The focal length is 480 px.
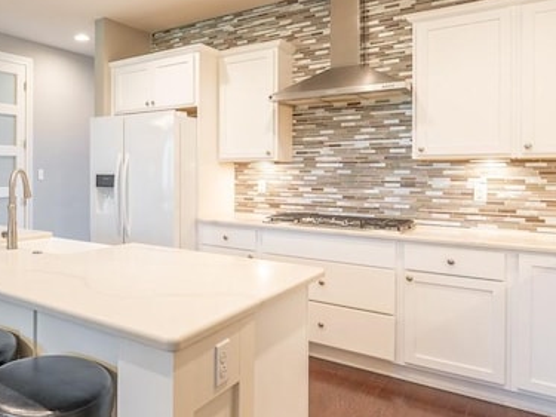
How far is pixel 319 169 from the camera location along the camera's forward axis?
154 inches

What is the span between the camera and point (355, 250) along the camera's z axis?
3.14 metres

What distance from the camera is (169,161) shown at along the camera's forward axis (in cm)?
367

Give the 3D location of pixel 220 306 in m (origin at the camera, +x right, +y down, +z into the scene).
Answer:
(-0.16, 0.27, 1.32)

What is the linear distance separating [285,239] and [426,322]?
1.04 meters

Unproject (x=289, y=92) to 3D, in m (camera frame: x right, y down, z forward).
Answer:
(0.07, -0.82, 3.50)

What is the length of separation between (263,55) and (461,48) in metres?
1.45

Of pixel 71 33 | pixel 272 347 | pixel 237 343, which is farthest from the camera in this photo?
pixel 71 33

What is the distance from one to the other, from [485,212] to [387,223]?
640mm

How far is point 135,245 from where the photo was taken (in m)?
2.41

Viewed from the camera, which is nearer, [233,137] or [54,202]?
[233,137]

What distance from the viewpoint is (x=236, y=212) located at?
14.3ft

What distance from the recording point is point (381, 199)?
3.63 m

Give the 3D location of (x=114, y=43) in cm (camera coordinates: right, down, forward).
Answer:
(-149, -150, 430)

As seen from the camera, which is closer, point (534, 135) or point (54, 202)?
point (534, 135)

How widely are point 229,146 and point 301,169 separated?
625 mm

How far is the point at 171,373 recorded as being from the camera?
1086mm

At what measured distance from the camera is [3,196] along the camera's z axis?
4.70m

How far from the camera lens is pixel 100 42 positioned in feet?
13.9

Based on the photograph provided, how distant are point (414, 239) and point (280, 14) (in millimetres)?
2244

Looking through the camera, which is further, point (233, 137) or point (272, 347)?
point (233, 137)

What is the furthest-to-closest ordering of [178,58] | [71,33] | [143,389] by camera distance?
[71,33] > [178,58] > [143,389]

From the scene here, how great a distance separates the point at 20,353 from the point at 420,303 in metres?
2.18
